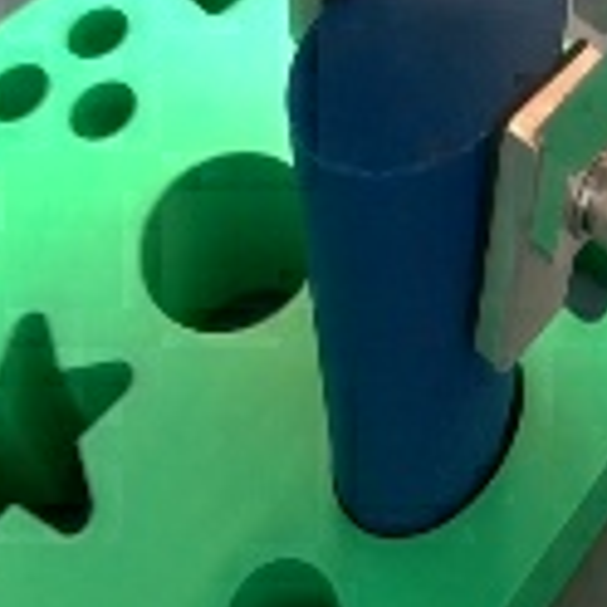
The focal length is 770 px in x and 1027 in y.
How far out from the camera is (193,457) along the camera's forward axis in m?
0.193

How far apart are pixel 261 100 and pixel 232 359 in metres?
0.078

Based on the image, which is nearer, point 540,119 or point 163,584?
point 540,119

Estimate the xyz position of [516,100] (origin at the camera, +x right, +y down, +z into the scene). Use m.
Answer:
(0.033, -0.023, 0.118)

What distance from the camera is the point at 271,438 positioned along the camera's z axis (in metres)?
0.193

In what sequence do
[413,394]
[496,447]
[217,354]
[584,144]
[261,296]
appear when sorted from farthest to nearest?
[261,296]
[217,354]
[496,447]
[413,394]
[584,144]

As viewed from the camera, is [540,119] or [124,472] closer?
[540,119]

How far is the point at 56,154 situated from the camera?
252mm

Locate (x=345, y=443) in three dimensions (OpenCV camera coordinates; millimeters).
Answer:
(9, 22, 161)

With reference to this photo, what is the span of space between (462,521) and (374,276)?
6.7 centimetres

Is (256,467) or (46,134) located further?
(46,134)

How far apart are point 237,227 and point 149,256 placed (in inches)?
1.50

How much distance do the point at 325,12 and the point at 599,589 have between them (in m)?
0.151

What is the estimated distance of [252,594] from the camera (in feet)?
0.586

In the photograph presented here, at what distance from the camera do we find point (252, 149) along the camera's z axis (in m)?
0.246

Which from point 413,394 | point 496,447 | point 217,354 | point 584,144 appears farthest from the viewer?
point 217,354

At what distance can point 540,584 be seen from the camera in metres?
0.183

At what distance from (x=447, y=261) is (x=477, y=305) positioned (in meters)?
0.014

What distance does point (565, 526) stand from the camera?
0.570 ft

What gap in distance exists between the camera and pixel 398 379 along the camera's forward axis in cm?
14.4

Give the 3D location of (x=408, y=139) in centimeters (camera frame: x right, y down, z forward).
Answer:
(1.6, -1.9, 11.8)

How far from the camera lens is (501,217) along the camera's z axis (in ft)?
0.405

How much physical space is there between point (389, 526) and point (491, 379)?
0.123 feet
